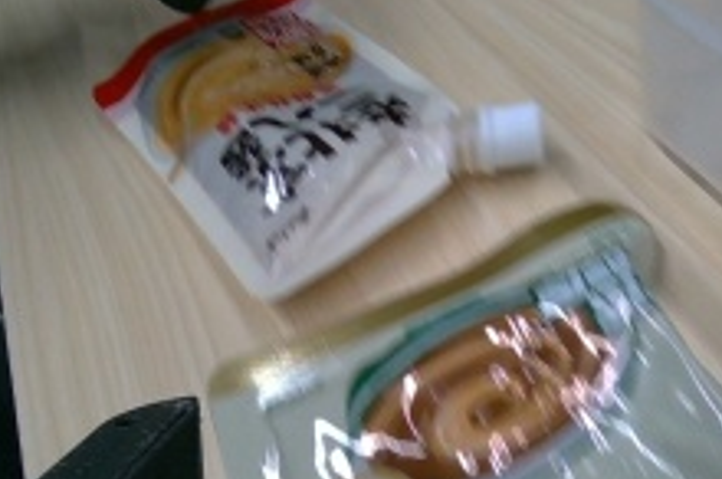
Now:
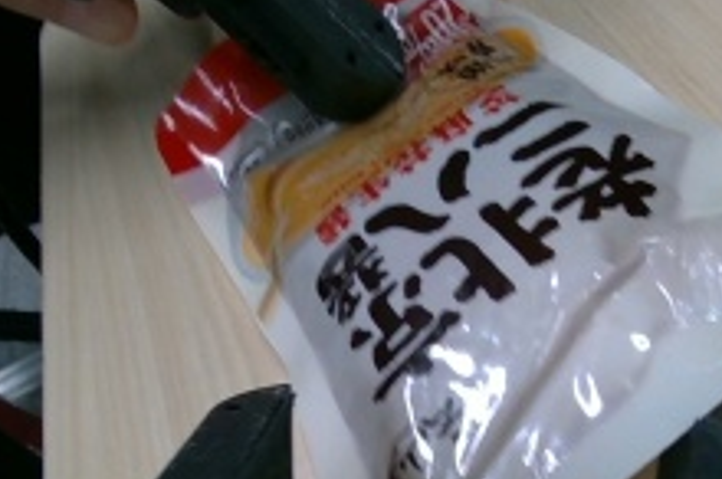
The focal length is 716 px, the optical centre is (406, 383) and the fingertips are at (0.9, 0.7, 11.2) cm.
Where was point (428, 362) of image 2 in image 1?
[290, 191]
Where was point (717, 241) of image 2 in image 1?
[432, 133]
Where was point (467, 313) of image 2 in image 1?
[310, 164]
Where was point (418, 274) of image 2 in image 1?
[282, 146]
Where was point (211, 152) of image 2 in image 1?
[128, 87]
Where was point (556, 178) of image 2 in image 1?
[358, 108]
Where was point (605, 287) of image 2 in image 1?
[381, 152]
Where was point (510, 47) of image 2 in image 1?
[336, 48]
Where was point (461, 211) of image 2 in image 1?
[307, 123]
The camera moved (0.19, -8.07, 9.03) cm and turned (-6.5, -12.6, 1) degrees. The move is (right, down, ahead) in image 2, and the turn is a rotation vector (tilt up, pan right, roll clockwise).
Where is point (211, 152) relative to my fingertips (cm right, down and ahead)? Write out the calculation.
Match in image 1: (128, 87)
Lens distortion: small
With the camera's turn undone = (128, 87) rotated by (6.5, 12.6, -1) degrees = (282, 12)
Parallax in y = 12 − 152 = -140 px
Pixels from centre = 12 − 383 = -371 px
Depth = (focal length × move down − pixels from centre × move ahead) ÷ parallax = (716 × (-8.07) − (-371) × 9.03) ÷ (-140) = (-5778.12 − (-3350.13)) ÷ (-140) = -2427.99 ÷ (-140) = 17.3 cm
Right of the camera = (x − centre x) × depth ÷ focal length = (211 − 406) × 17.3 ÷ 716 = -4.7 cm
Down from the camera = (y − centre y) × depth ÷ focal length = (152 − 383) × 17.3 ÷ 716 = -5.6 cm
Offset = (right, down, depth) − fingertips = (-4.7, -5.6, 17.3) − (0.9, 0.7, 11.2) = (-5.6, -6.3, 6.1) cm
If I closed now, would that point be between the fingertips? no
